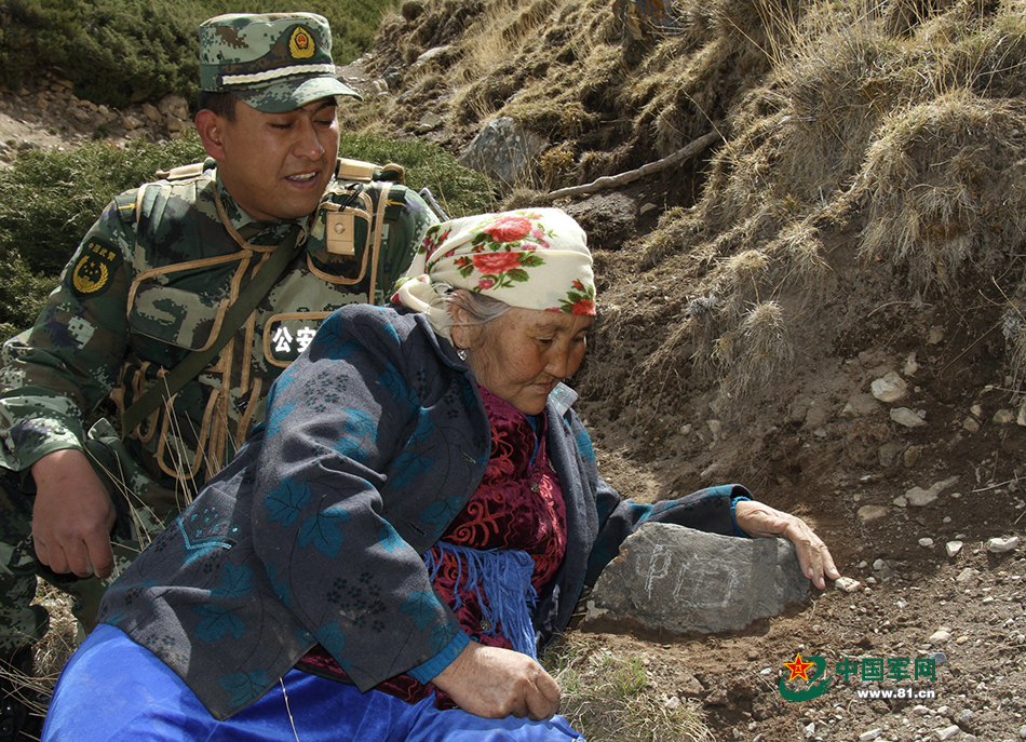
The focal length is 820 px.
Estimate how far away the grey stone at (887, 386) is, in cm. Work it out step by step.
Edge pixels: (874, 397), (903, 380)
Physical span ≈ 12.7 cm
Span in pixels = sqrt((903 - 874)^2 + (397 - 380)^2) = 34 px
Depth = focal length * physical span / span in pixels = 820 * 12.7 / 34 = 306.3 cm
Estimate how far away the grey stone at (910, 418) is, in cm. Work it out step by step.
Edge pixels: (889, 415), (926, 421)
Physical span ≈ 13.4 cm
Span in pixels = sqrt((926 - 889)^2 + (421 - 415)^2) = 37 px
Depth = focal length * physical span / span in pixels = 820 * 13.4 / 37 = 297.0 cm
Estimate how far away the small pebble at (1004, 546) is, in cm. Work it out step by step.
Edge pixels: (986, 546), (1018, 544)
Physical span ≈ 9.6 cm
Span in pixels = sqrt((1018 - 986)^2 + (546 - 544)^2) = 32 px
Depth = focal length * physical span / span in pixels = 820 * 9.6 / 32 = 246.0 cm
